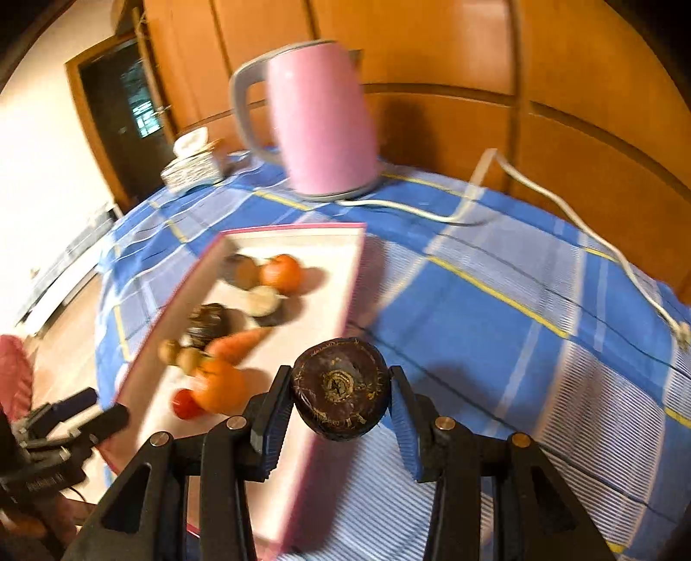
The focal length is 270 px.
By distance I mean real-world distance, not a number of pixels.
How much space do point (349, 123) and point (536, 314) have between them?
0.314m

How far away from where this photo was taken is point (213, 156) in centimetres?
53.9

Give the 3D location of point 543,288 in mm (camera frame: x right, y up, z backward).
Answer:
(212, 13, -217)

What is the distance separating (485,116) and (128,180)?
4461mm

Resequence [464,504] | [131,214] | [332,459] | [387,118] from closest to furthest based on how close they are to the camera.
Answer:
1. [464,504]
2. [332,459]
3. [387,118]
4. [131,214]

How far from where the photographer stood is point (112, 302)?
32.5 cm

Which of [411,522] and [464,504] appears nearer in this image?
[464,504]

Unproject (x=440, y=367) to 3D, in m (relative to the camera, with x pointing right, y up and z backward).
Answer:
(0.077, -0.051, -0.188)

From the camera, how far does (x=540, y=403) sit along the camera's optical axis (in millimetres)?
151

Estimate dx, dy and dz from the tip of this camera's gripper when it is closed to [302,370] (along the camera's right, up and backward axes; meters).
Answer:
(-0.016, 0.008, 0.023)

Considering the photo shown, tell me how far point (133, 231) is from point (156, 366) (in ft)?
1.750

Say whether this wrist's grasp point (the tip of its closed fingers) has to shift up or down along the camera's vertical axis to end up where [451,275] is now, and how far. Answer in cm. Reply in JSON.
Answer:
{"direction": "up", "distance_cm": 6.1}

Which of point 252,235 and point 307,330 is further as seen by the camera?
point 252,235

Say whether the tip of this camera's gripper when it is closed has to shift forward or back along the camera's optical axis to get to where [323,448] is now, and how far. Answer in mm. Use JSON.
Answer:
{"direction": "forward", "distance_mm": 30}

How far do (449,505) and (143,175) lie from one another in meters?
4.615

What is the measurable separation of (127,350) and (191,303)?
0.361 ft

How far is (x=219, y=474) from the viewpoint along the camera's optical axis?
0.053 meters

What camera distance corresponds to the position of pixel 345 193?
14.06 inches

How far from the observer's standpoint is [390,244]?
0.930 feet

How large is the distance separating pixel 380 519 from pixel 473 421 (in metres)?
0.092

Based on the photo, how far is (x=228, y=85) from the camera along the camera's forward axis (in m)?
0.576

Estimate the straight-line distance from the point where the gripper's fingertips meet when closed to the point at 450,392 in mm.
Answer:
96

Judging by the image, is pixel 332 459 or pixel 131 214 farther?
pixel 131 214

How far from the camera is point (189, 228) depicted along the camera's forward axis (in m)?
0.431

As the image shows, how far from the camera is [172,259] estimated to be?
1.199 ft

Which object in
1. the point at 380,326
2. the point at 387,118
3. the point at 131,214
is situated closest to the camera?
the point at 380,326

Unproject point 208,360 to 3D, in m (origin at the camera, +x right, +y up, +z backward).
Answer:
(-0.097, -0.044, -0.177)
